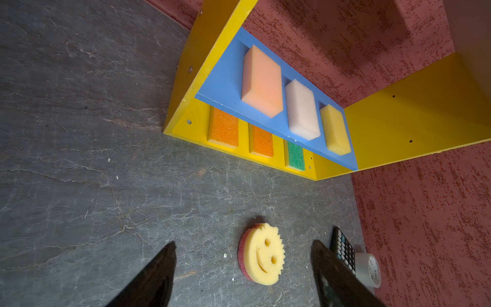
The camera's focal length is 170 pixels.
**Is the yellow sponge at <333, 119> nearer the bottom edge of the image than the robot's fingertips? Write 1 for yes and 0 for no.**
0

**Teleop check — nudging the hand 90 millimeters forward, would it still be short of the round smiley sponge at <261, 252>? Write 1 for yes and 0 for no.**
1

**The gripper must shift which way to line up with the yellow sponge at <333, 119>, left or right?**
right

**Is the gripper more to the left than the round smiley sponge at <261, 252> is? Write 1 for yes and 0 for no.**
1

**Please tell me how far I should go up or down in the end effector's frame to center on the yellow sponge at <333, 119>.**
37 millimeters down

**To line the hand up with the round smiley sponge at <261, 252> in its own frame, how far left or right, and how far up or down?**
40 millimeters right; 239 millimeters down

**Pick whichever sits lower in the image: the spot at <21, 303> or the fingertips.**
the spot at <21, 303>

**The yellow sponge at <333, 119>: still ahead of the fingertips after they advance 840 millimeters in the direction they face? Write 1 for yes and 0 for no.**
0

